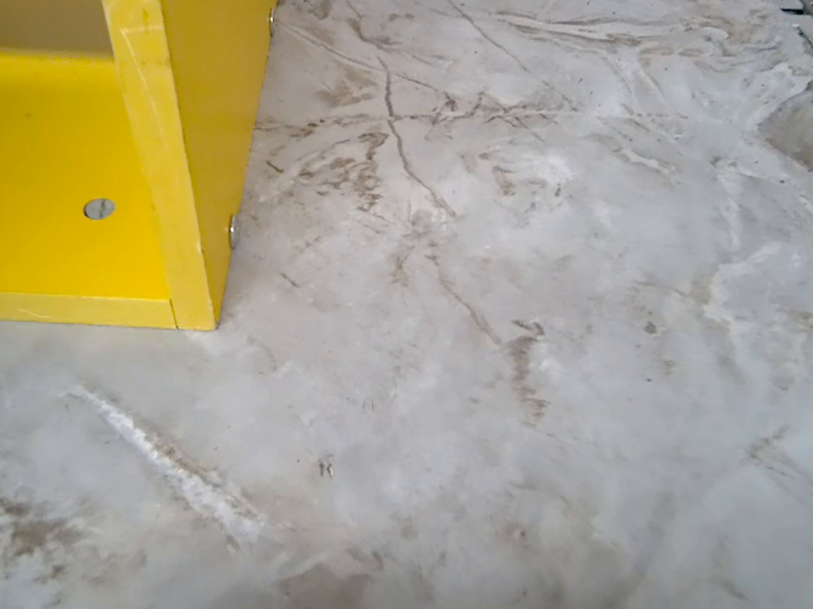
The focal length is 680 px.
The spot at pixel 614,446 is 0 mm above the floor.
